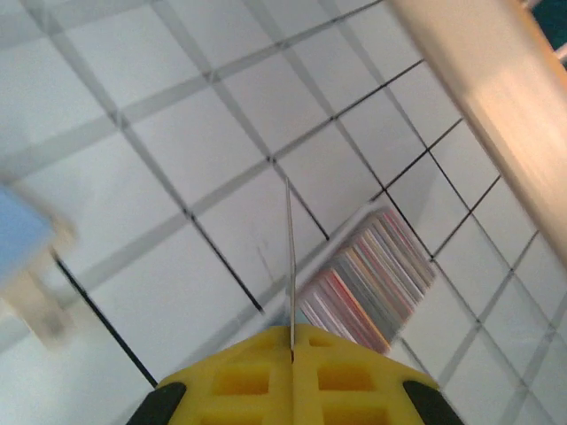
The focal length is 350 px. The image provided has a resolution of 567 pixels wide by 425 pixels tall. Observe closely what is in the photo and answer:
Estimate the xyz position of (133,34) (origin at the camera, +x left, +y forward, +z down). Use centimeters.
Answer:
(13.8, 31.8, -16.7)

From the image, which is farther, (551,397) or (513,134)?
(513,134)

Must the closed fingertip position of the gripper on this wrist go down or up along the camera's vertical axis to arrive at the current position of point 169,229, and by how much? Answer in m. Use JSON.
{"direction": "up", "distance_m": 0.023}

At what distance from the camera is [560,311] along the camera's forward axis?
0.484m

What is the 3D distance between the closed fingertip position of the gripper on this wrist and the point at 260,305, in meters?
0.223

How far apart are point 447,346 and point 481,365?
0.180ft

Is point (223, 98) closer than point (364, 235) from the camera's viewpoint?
No

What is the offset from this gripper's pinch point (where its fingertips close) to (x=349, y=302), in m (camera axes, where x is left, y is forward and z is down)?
(-0.051, 0.189, 0.035)

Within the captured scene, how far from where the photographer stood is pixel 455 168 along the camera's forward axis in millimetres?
460

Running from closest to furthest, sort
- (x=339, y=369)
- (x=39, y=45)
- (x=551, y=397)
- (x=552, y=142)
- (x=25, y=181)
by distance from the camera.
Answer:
(x=339, y=369), (x=25, y=181), (x=39, y=45), (x=551, y=397), (x=552, y=142)

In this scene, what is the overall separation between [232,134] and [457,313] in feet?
1.062

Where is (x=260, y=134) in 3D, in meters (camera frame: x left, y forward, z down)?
(0.023, 0.350, -0.082)

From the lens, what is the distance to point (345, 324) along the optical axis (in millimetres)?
276

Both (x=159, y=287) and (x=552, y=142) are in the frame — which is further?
(x=552, y=142)

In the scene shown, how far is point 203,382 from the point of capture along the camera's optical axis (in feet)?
0.210

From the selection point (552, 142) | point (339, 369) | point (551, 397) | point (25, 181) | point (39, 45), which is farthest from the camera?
point (552, 142)

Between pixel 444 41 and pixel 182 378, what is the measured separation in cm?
56.1

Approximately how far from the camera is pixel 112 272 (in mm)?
268

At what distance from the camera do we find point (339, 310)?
0.909ft

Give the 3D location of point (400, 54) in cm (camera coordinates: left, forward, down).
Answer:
(-15.7, 46.7, -21.7)

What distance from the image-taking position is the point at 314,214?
13.95 inches

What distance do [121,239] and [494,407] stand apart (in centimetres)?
43.6

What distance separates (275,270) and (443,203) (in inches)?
9.64

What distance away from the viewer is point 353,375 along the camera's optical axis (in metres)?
0.071

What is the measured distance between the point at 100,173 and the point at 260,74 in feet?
0.621

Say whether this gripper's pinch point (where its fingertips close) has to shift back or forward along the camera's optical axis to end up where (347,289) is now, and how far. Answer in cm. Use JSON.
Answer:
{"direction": "forward", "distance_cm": 19.2}

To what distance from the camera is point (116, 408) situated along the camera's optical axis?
0.249 meters
